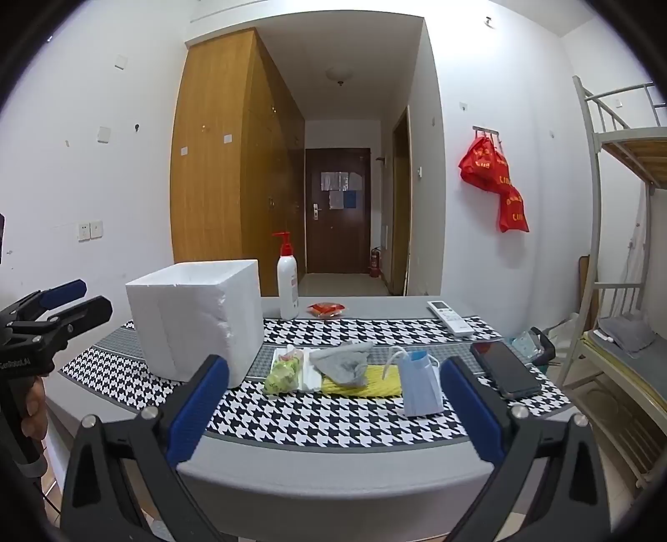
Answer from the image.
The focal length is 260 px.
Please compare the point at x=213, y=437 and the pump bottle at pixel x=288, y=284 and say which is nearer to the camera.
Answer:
the point at x=213, y=437
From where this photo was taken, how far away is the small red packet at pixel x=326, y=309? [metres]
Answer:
around 0.592 metres
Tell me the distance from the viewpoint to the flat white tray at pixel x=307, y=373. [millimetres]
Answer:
around 367 millimetres
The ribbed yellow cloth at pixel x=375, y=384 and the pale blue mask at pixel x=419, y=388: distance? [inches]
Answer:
around 3.2 inches
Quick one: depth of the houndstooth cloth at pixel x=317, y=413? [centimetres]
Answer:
around 29.7 centimetres
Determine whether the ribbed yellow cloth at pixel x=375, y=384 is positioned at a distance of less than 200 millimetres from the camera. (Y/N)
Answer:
N
